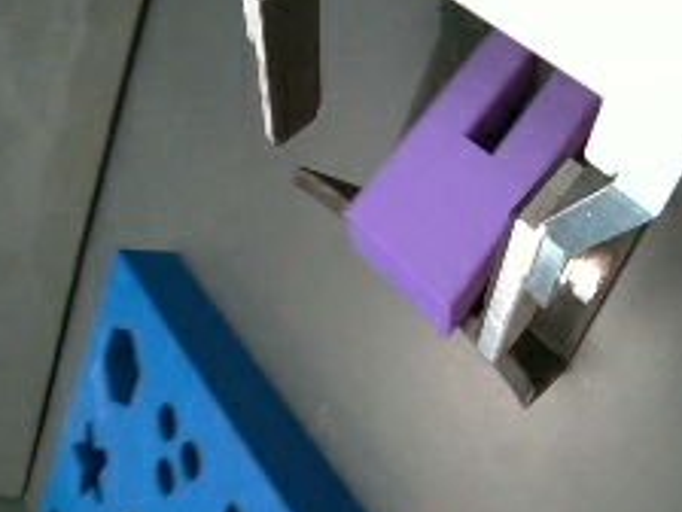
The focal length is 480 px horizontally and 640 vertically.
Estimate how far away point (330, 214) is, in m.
0.291
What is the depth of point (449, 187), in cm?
18.5
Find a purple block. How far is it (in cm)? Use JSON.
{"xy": [430, 220], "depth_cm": 18.1}
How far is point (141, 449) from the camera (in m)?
0.314
